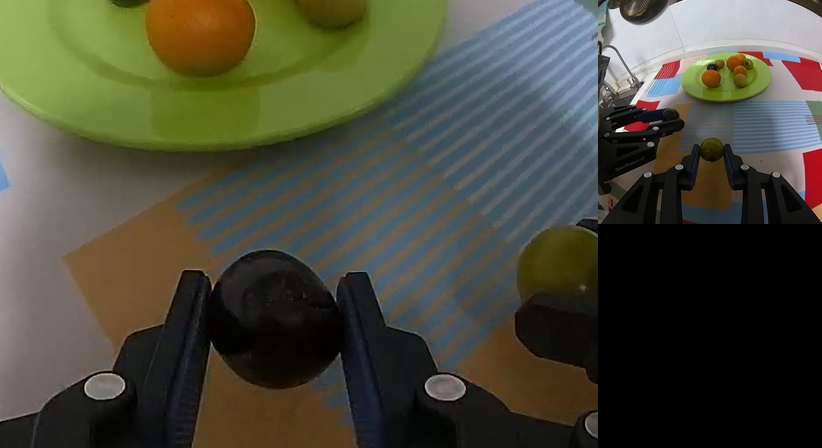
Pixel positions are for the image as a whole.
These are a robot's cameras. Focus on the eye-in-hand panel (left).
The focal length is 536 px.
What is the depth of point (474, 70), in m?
0.225
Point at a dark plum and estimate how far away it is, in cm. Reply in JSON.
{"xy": [274, 319], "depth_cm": 10.2}
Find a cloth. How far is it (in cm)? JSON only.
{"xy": [368, 188], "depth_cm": 18.5}
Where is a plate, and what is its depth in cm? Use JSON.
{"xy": [71, 83], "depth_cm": 19.1}
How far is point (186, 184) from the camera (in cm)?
18.4
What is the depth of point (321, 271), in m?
0.166
